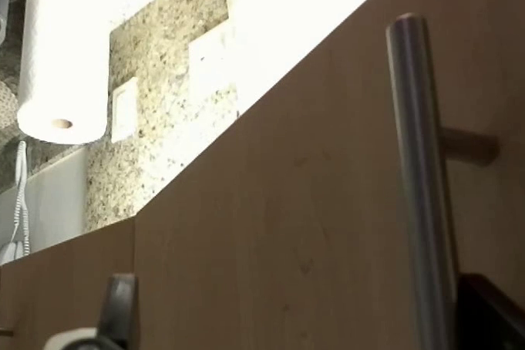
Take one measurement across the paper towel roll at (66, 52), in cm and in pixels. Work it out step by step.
Actual size ≈ 15.1 cm
Opposite edges: (23, 51), (109, 54)
Apparent size = √((109 − 23)² + (54 − 51)²) = 86 px
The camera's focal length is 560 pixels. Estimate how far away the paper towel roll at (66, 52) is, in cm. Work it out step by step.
Depth = focal length × actual size / apparent size = 560 × 15.1 / 86 = 98.3 cm
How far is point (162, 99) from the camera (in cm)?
102.7
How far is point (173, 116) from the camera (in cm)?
99.6
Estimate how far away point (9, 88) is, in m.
1.200
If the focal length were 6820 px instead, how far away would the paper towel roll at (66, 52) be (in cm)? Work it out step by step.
Depth = focal length × actual size / apparent size = 6820 × 15.1 / 86 = 1197.5 cm
